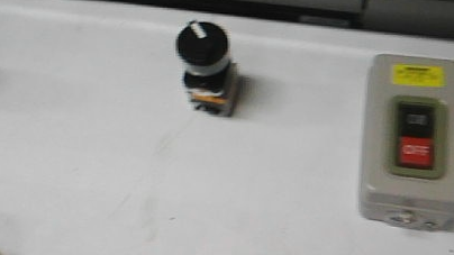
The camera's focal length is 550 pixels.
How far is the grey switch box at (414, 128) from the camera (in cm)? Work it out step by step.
Actual span ≈ 10.8 cm
Endpoints: (409, 227), (419, 58)
Apparent span = √((419 - 409)² + (227 - 58)²) = 169 px
Distance = focal length × actual span / apparent span = 550 × 10.8 / 169 = 35.1 cm
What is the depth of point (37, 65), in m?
0.429
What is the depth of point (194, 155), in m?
0.390
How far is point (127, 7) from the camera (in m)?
0.449
